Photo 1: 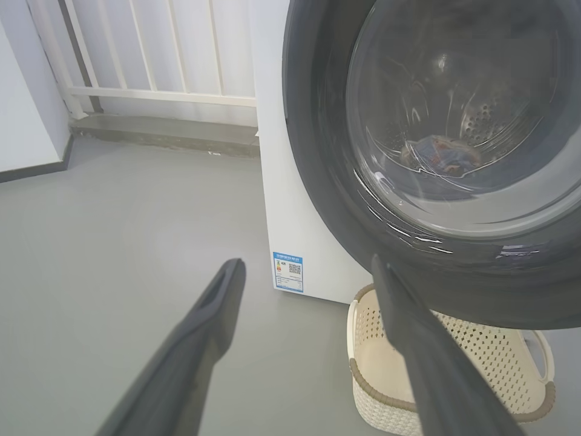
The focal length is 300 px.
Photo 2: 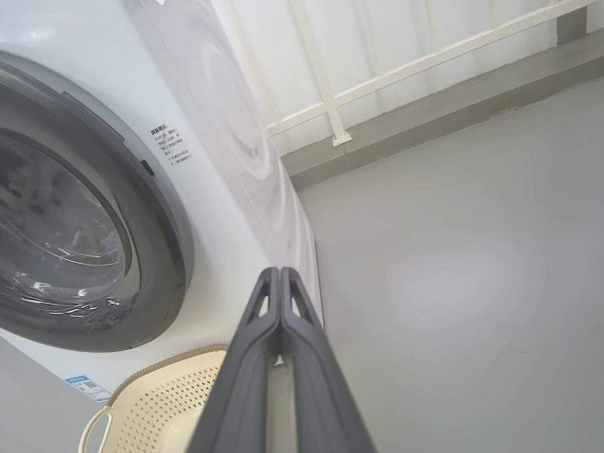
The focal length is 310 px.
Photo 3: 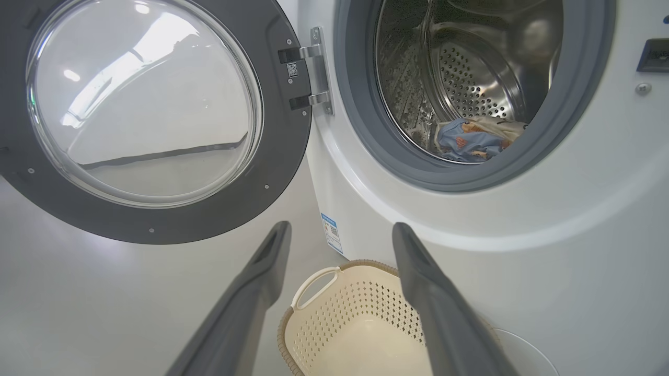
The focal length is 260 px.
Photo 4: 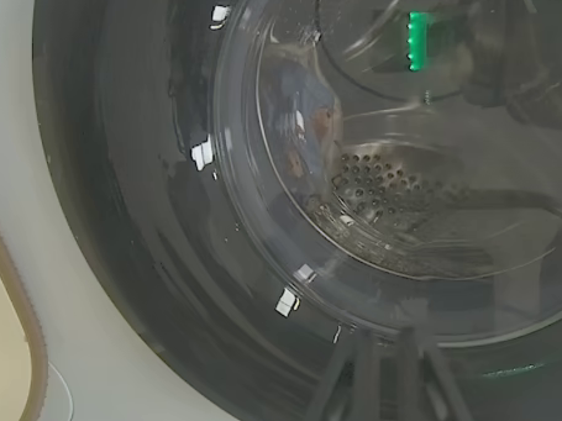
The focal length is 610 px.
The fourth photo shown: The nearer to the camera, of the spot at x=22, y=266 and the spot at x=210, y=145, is the spot at x=210, y=145.
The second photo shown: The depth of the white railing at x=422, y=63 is 1.202 metres.
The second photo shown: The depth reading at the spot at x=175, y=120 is 0.347 metres.
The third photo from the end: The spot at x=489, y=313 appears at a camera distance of 0.573 metres.
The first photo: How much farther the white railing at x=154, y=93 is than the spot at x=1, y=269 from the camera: 0.593 metres.
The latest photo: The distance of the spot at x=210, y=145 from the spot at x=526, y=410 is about 0.284 metres.
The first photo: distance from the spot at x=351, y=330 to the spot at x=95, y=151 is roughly 1.670 metres
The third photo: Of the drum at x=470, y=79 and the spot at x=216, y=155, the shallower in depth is the spot at x=216, y=155.
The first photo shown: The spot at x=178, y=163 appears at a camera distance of 1.414 metres.
